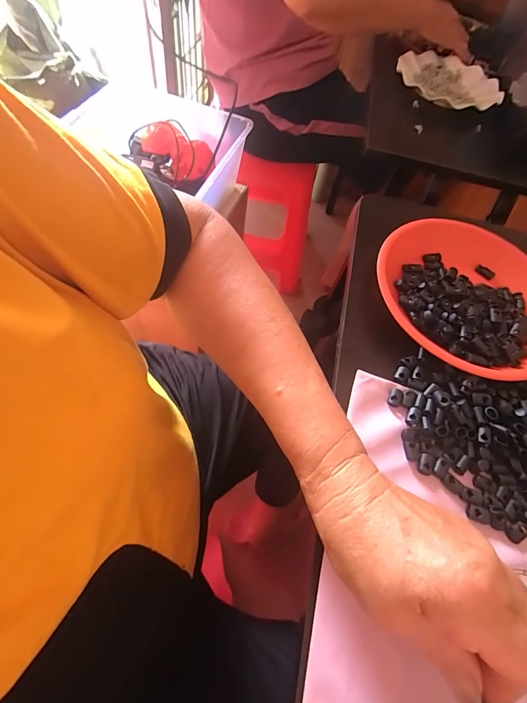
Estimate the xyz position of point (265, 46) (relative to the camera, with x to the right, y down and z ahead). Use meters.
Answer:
(0.004, -0.585, 0.643)

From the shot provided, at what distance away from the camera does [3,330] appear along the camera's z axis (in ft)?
0.499

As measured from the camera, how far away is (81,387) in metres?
0.177

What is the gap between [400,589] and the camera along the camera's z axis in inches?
6.93

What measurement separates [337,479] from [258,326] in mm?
109

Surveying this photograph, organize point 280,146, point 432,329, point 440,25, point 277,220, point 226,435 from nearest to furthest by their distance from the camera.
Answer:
1. point 432,329
2. point 226,435
3. point 440,25
4. point 280,146
5. point 277,220

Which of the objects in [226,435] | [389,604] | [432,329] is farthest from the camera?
[226,435]

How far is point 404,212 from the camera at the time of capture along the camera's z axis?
45.7 centimetres

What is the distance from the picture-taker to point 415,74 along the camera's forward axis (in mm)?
618

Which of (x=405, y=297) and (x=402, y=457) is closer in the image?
(x=402, y=457)

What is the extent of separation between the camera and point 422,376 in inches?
12.69

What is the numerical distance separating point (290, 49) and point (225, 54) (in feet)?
0.433

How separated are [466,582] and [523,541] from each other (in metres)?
0.152

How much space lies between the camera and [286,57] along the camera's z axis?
689 millimetres

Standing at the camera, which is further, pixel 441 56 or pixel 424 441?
pixel 441 56

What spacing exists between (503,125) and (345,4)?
12.26 inches

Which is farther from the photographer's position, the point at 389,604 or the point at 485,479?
the point at 485,479

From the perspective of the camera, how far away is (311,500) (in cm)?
21.8

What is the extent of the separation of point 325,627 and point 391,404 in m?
0.161

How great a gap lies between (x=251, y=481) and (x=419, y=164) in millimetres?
766

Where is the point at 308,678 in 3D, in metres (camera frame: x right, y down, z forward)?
(0.027, 0.190, 0.226)

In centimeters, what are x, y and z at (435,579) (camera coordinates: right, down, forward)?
(7.9, 10.3, 17.1)

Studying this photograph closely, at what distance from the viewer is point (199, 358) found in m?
0.516
